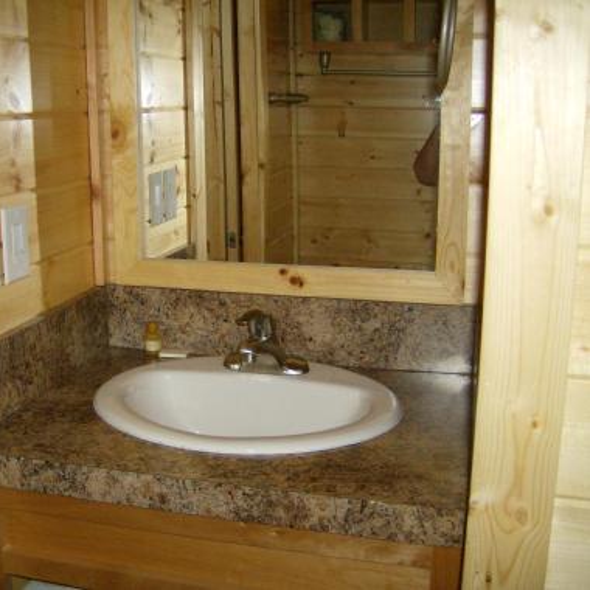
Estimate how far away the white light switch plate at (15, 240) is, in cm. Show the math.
Opposite edges: (14, 205), (17, 280)
Real size ≈ 11.4 cm
Size in pixels = sqrt((17 - 14)^2 + (280 - 205)^2) = 75 px
Focal length ≈ 900 px
Depth = focal length * real size / size in pixels = 900 * 11.4 / 75 = 136.8 cm
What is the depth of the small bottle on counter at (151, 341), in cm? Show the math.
Opposite edges: (151, 321), (153, 357)
Real size ≈ 6.6 cm
Size in pixels = sqrt((153 - 151)^2 + (357 - 321)^2) = 36 px
Depth = focal length * real size / size in pixels = 900 * 6.6 / 36 = 165.0 cm
